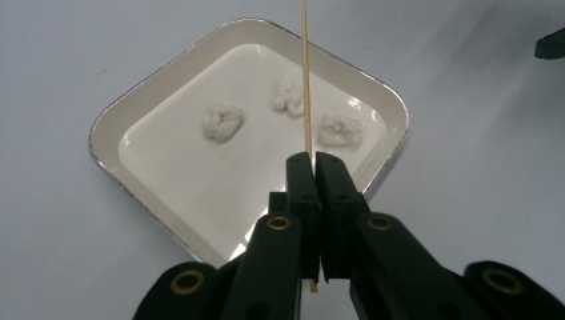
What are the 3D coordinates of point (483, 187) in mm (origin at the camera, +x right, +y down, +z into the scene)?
(120, 16, 173)

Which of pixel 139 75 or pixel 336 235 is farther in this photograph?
pixel 139 75

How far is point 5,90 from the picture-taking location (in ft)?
0.664

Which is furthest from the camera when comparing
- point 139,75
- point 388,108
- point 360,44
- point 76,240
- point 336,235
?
point 360,44

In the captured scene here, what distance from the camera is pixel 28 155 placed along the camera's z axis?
178mm

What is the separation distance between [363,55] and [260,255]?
0.205 metres

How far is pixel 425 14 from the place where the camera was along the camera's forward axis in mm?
251

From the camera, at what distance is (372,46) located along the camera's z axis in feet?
0.757

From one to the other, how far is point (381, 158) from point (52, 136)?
0.208 metres

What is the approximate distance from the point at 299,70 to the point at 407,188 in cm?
11.2

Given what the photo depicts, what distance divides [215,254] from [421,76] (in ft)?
0.621

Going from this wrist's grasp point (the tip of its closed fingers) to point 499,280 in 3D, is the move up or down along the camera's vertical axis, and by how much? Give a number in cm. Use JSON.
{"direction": "down", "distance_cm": 1.7}

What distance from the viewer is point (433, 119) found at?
196 millimetres

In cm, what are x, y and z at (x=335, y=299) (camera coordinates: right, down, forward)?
(2.6, 6.9, 14.3)

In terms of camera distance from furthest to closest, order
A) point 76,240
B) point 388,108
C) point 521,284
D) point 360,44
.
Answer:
point 360,44, point 388,108, point 76,240, point 521,284

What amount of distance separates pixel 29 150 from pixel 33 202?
38mm

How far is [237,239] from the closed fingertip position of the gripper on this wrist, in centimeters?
6.3

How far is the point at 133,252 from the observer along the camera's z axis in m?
0.152

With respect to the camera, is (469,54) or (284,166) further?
(469,54)

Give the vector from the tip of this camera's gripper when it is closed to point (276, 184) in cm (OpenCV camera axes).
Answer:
(-1.3, 0.7, 5.6)

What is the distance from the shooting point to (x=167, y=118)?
7.50 inches

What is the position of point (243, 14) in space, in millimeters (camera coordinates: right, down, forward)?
(-34, -125, 247)

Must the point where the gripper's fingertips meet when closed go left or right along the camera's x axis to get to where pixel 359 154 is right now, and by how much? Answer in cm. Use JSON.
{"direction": "right", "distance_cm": 3.8}

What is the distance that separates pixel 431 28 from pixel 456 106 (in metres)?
0.083

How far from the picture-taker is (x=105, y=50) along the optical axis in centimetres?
22.3

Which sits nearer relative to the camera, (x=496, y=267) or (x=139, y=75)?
(x=496, y=267)

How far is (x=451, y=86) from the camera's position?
0.211 metres
